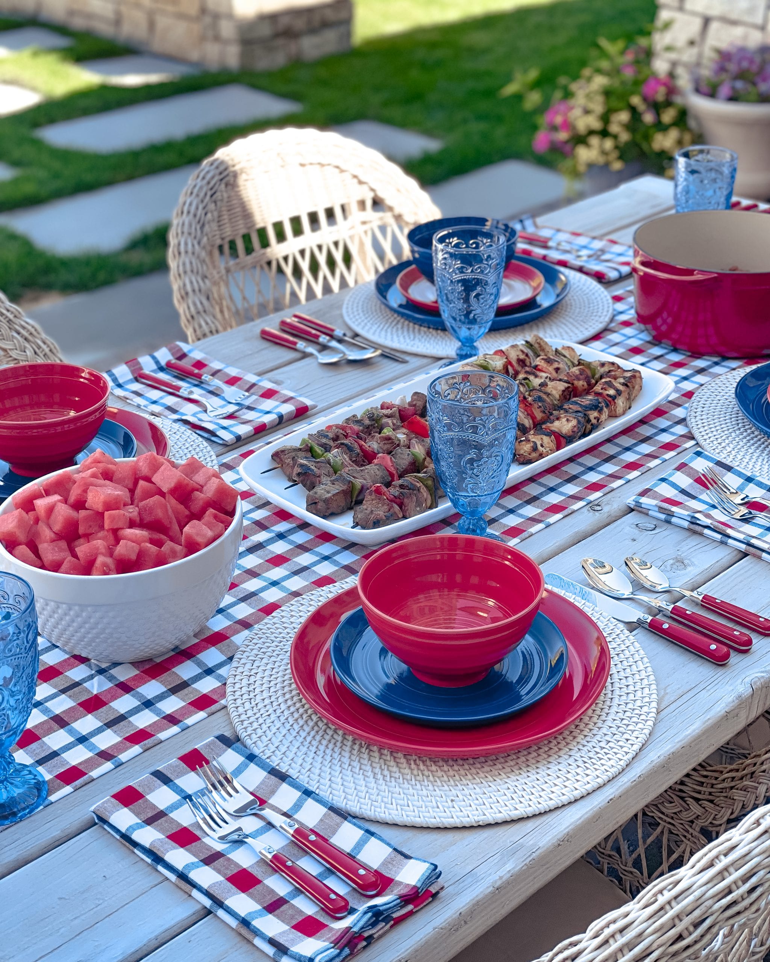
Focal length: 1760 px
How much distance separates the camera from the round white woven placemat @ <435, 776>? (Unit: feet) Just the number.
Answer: 4.8
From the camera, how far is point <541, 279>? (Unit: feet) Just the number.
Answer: 7.7
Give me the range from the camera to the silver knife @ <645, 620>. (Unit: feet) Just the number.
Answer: 5.4
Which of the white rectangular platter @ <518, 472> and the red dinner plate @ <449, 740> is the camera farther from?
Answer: white rectangular platter
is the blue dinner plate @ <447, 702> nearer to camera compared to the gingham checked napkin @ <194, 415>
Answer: yes
